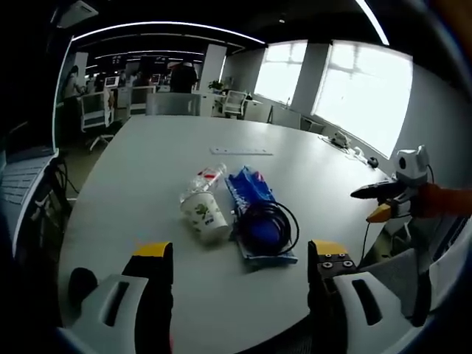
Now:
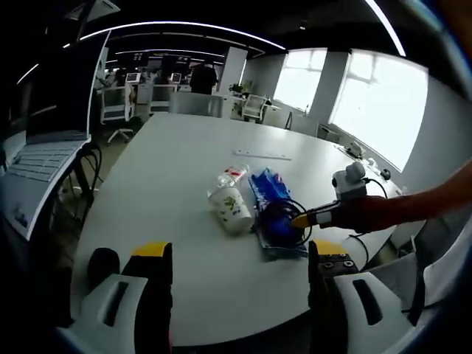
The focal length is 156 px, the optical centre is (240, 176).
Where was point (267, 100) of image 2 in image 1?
[247, 95]
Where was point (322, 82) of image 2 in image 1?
[303, 74]
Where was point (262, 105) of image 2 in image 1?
[243, 101]
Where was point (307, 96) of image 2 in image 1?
[289, 89]
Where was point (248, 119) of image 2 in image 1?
[230, 116]
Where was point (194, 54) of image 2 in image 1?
[172, 53]
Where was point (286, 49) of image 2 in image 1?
[266, 43]
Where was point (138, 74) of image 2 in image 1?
[116, 77]
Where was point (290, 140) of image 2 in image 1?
[271, 134]
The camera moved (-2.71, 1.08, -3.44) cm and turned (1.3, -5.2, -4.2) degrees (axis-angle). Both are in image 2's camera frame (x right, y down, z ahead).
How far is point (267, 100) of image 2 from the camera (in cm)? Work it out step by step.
Same point in image 1: (247, 95)
Lens distortion: too large to triangulate
Estimated depth: about 336.8 cm
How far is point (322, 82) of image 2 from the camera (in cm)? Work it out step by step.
Same point in image 1: (303, 74)
Lens distortion: too large to triangulate
Estimated depth: about 257.2 cm
